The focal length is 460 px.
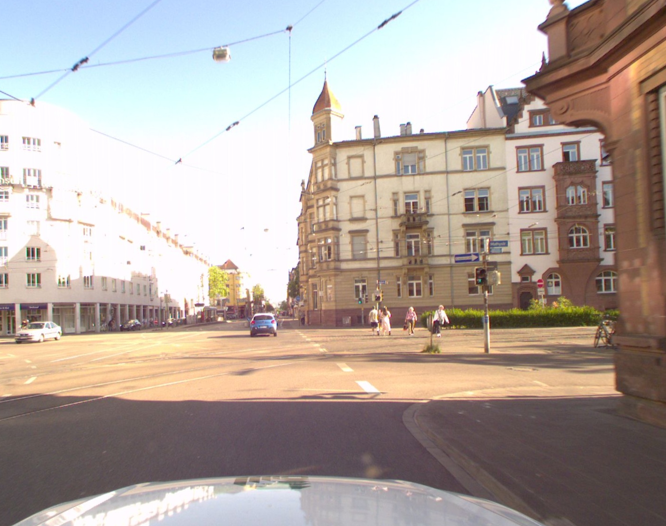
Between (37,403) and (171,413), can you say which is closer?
(171,413)

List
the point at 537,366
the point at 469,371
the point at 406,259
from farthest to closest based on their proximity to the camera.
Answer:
the point at 406,259
the point at 537,366
the point at 469,371

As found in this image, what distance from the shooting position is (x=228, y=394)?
8.28 m

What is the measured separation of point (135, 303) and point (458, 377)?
60.6 meters

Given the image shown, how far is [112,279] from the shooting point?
54.2 m

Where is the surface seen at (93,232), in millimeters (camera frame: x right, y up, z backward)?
(-28063, 3646, -50010)

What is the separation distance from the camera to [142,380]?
1005 centimetres

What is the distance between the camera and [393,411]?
6.99 meters

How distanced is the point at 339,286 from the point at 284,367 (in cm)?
3287

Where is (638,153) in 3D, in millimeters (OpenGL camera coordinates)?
(3663, 1284, -6377)

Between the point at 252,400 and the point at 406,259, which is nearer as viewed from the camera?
the point at 252,400

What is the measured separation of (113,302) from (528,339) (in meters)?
48.7

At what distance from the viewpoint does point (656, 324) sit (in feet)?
19.7

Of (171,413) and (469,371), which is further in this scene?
(469,371)

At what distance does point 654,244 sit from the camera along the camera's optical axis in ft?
19.9

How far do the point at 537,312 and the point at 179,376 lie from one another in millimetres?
27281

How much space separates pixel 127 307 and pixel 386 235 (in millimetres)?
37007

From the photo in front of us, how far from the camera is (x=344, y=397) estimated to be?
8069 mm

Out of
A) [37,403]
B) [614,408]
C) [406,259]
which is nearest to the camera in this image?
[614,408]

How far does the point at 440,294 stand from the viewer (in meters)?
44.6

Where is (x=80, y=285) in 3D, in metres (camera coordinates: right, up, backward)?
(-28.36, -2.38, -47.23)

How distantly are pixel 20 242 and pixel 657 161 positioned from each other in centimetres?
5186

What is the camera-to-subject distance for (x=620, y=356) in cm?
643
